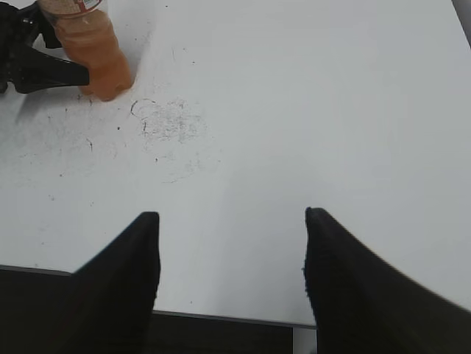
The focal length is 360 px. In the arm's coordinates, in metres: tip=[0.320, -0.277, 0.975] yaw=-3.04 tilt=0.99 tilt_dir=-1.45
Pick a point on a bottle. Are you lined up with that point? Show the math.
Bottle: pixel (93, 51)
Going straight down, the gripper lands at: (234, 332)
Error right in the picture: about -0.133 m
Error up in the picture: about 0.240 m
Picture right, in the arm's axes = (cos(yaw), sin(yaw)) = (cos(-3.04), sin(-3.04)) = (-0.995, -0.101)
Picture up, in the arm's axes = (-sin(yaw), cos(yaw)) = (0.101, -0.995)
Move = error right * picture right + error up * picture up = -0.133 * (-0.995, -0.101) + 0.240 * (0.101, -0.995) = (0.157, -0.225) m
Goal = tip + move = (0.320, -0.277) + (0.157, -0.225) = (0.477, -0.502) m
Length of the move = sqrt(0.157^2 + (-0.225)^2) = 0.274 m
Lined up (within 0.02 m)? 0.274 >= 0.02, so no
